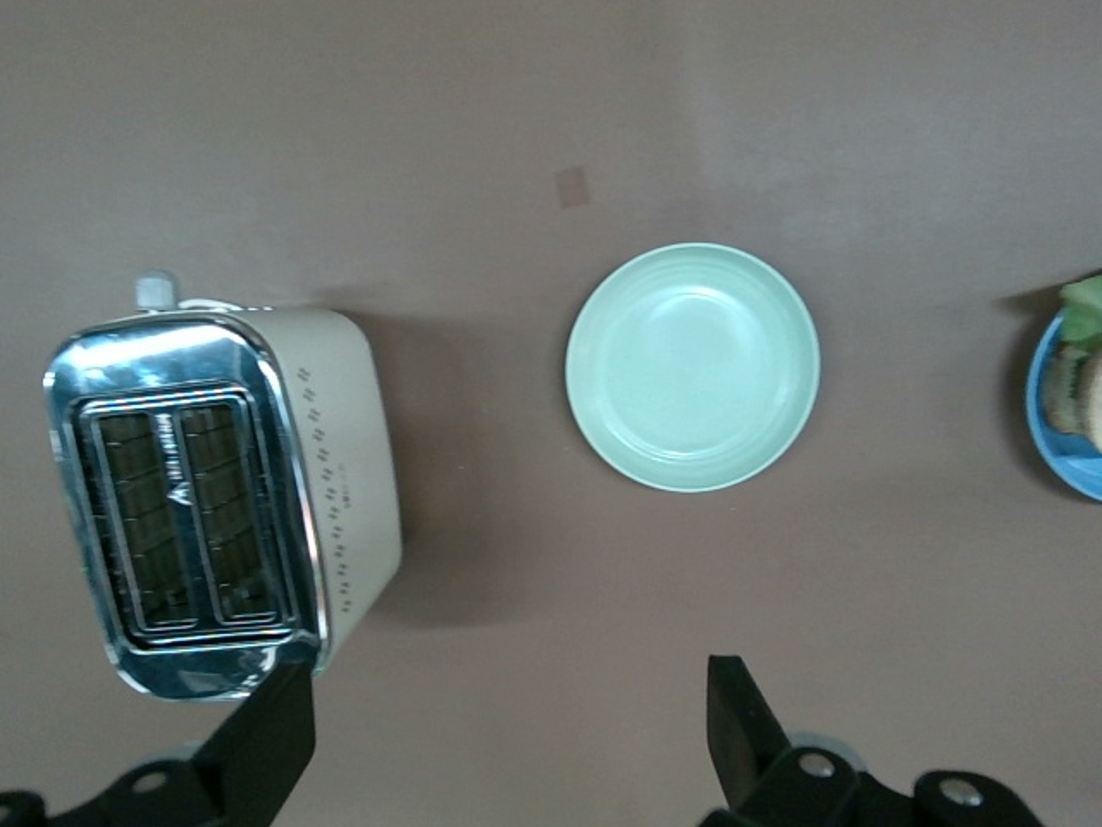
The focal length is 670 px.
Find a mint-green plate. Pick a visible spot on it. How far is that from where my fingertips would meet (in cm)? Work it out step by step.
Where the fingertips would meet: pixel (514, 673), depth ~ 16.4 cm
Mint-green plate: pixel (694, 345), depth ~ 54.4 cm
Forward = object depth - fingertip depth = 54.4 - 16.4 = 38.0 cm
Right of the fingertips ~ 12.3 cm
Down from the fingertips ~ -12.4 cm
Straight-line distance = sqrt(forward**2 + right**2 + down**2) = sqrt(38.0**2 + 12.3**2 + (-12.4)**2) = 41.8 cm
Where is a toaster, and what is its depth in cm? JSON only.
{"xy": [219, 440], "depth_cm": 41.1}
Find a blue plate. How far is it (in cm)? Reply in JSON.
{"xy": [1070, 455], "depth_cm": 54.0}
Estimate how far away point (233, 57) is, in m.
0.530
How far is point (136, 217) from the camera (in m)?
0.558
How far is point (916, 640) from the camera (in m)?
0.587
